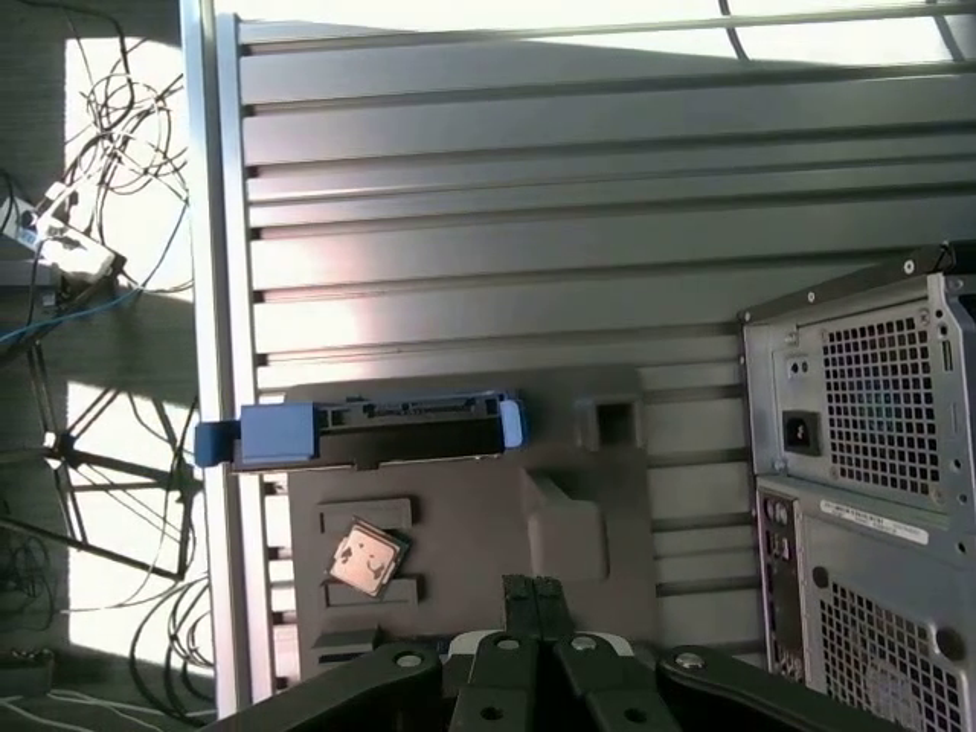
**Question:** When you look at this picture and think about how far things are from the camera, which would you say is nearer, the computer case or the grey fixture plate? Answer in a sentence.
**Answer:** That's the computer case.

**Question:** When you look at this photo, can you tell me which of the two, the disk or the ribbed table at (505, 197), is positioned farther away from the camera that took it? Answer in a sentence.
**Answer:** My answer is the ribbed table.

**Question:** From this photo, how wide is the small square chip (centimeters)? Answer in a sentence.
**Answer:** I'd put it at 3.7 centimetres.

